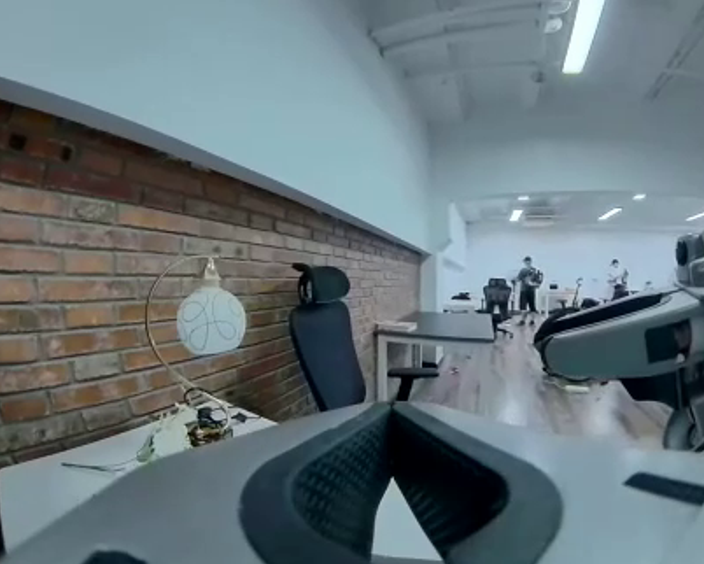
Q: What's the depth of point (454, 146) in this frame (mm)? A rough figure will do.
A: 2798
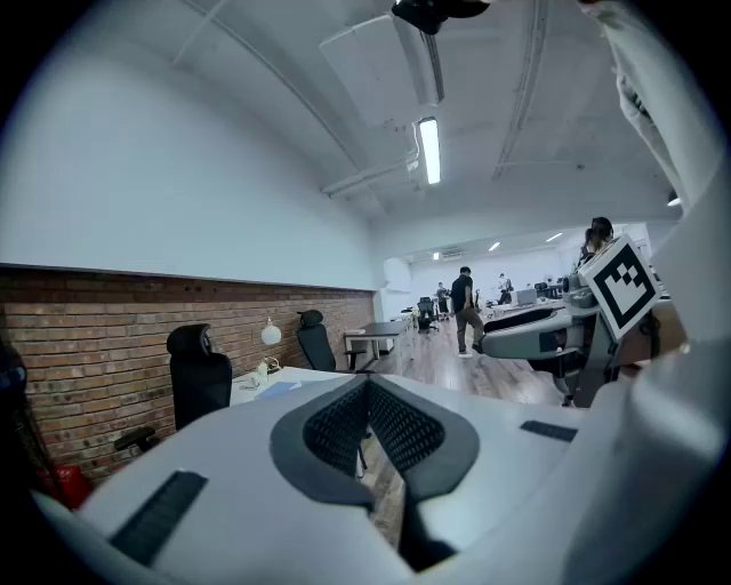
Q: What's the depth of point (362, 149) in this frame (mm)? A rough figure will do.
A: 2003
